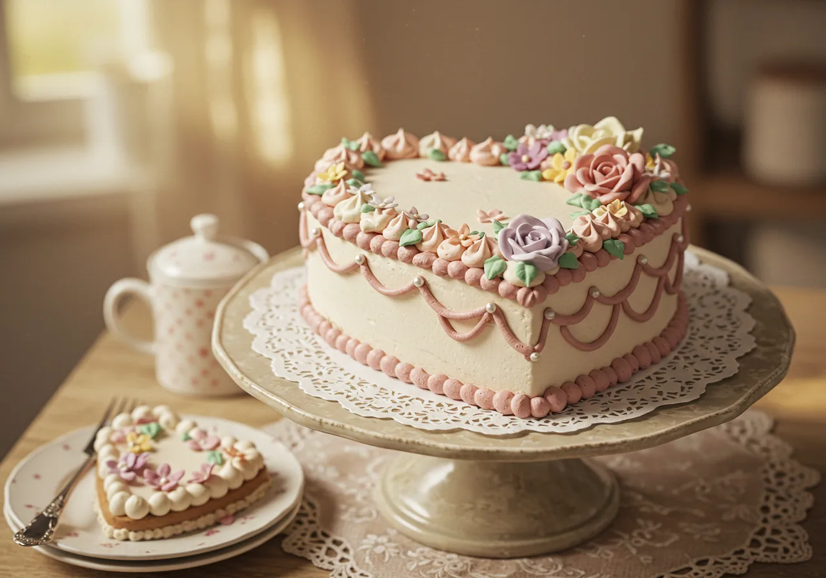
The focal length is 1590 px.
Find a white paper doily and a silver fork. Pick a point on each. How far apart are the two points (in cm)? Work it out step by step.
White paper doily: pixel (446, 413), depth ~ 79.4 cm
Silver fork: pixel (55, 507), depth ~ 84.4 cm
Gap across the image ~ 21.3 cm
Depth gap = 84.4 - 79.4 = 5.0 cm
Straight-line distance = sqrt(gap across the image**2 + depth gap**2) = sqrt(21.3**2 + 5.0**2) = 21.9 cm
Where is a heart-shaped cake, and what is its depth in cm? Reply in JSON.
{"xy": [497, 259], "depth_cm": 77.9}
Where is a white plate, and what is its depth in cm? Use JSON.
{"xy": [82, 500], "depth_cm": 86.4}
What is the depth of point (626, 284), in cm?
82.4
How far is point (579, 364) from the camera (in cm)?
81.0
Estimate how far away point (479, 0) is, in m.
1.328
